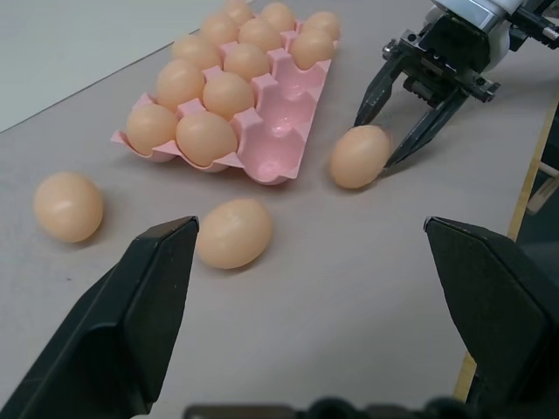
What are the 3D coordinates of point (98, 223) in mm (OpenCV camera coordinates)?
(-116, 7, 219)

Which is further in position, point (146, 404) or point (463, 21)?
point (463, 21)

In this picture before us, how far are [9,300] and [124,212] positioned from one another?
7.9cm

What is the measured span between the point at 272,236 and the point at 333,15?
0.823 feet

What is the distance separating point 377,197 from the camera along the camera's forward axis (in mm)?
245

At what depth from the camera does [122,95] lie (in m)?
0.31

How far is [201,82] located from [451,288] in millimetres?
238

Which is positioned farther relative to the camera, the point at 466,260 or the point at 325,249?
the point at 325,249

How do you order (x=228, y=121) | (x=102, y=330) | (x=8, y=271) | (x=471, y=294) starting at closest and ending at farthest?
(x=102, y=330), (x=471, y=294), (x=8, y=271), (x=228, y=121)

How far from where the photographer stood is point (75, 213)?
20.4cm

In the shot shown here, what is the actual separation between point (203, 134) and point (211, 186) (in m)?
0.04

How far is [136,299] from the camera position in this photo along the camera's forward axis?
0.207 ft

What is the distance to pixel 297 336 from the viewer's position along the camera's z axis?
18.5 cm

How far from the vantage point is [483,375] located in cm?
7.5

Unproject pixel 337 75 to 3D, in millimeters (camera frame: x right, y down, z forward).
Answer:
(58, -138, 345)

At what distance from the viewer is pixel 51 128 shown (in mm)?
282

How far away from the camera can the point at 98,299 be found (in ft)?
0.21

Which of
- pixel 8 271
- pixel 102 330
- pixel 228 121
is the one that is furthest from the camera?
pixel 228 121

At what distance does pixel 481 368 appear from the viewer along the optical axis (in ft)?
0.25

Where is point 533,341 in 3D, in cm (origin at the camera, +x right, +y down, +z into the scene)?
(4.5, 2.3, 6.1)

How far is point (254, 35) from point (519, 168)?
0.810 feet

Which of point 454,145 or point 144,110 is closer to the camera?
point 144,110

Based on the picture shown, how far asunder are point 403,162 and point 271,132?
0.10 meters
